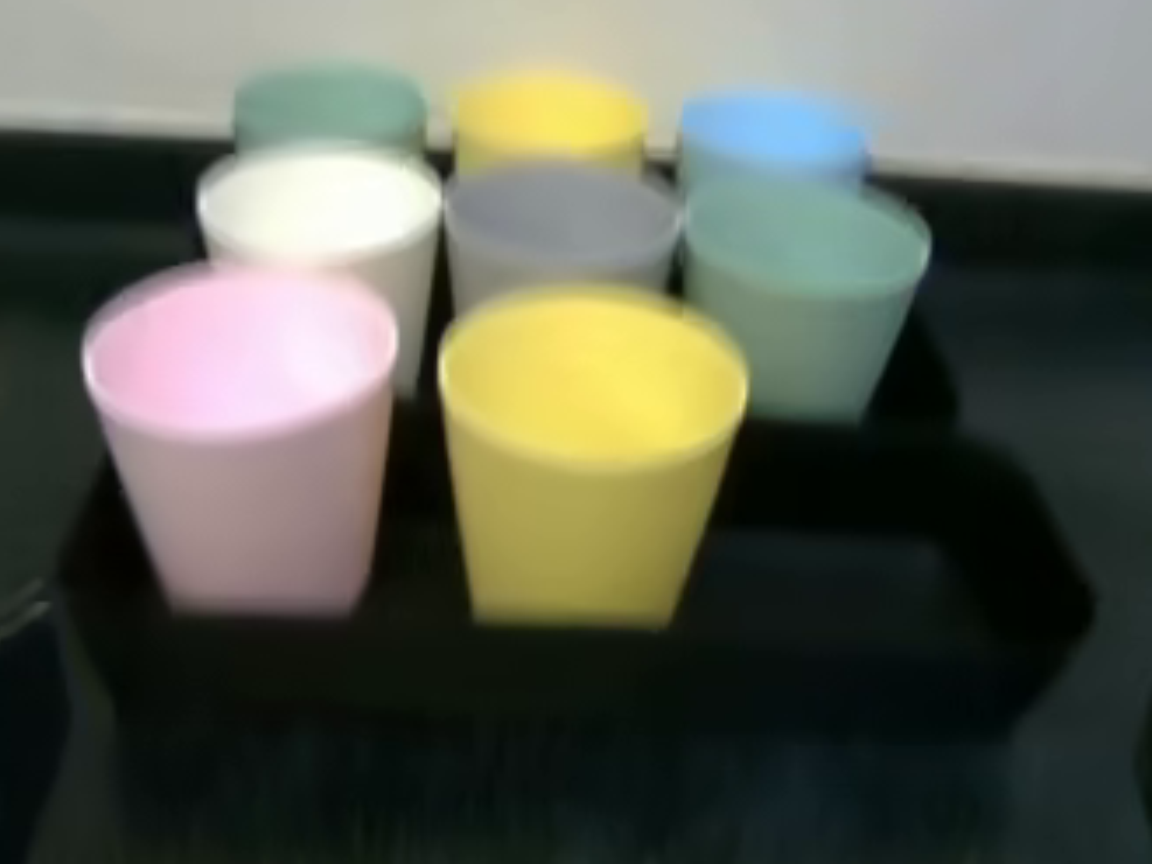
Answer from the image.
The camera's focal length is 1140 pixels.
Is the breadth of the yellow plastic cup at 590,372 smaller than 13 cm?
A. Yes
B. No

A

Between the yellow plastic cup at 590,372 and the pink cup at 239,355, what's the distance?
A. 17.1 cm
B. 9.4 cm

B

